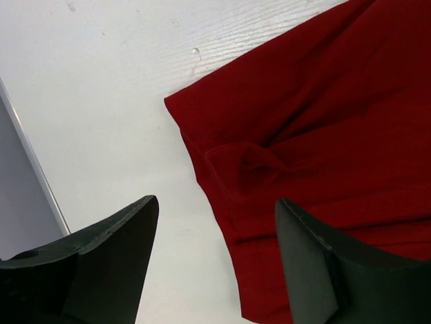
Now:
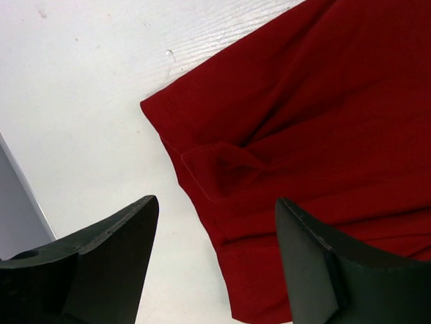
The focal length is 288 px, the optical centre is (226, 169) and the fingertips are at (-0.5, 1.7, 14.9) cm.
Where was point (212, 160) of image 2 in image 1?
[236, 158]
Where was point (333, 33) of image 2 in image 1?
[363, 39]
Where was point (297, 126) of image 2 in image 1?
[321, 129]
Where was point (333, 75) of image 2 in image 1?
[360, 80]
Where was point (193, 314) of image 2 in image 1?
[202, 311]
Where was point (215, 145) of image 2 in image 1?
[239, 144]
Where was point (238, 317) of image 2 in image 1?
[248, 317]
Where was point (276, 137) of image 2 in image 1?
[299, 139]
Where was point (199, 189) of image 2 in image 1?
[219, 188]
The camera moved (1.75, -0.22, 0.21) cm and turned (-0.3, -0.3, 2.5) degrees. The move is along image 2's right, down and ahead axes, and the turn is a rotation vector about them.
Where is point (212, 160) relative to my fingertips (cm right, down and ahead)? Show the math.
In image 1: (236, 158)
Lens distortion: small
Without the rotation = (236, 158) rotated by (0.3, 0.3, -2.5) degrees = (237, 156)
Shift in x = 237 - 212 = 25 px
Pixels from centre = 237 - 226 = 11 px
Depth = (focal length · move right - pixels from centre · move ahead) / shift = (288 · 1.75 - 11 · 0.21) / 25 = (504 - 2.31) / 25 = 501.69 / 25 = 20.1 cm
Right of the camera = (x - centre x) · depth / focal length = (212 - 226) · 20.1 / 288 = -1.0 cm
Down from the camera = (y - centre y) · depth / focal length = (160 - 169) · 20.1 / 288 = -0.6 cm
Offset = (right, down, depth) - fingertips = (-1.0, -0.6, 20.1) - (-0.5, 1.7, 14.9) = (-0.5, -2.3, 5.2) cm
Between the fingers? no
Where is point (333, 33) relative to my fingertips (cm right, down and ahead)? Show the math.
In image 1: (363, 39)
Lens distortion: small
Without the rotation = (363, 39) rotated by (0.3, 0.3, -2.5) degrees = (359, 31)
Shift in x = 359 - 333 = 26 px
Pixels from centre = 359 - 226 = 133 px
Depth = (focal length · move right - pixels from centre · move ahead) / shift = (288 · 1.75 - 133 · 0.21) / 26 = (504 - 27.93) / 26 = 476.07 / 26 = 18.3 cm
Right of the camera ≈ 6.9 cm
Down from the camera ≈ -8.8 cm
Offset = (right, down, depth) - fingertips = (6.9, -8.8, 18.3) - (-0.5, 1.7, 14.9) = (7.4, -10.5, 3.4) cm
Between the fingers? no
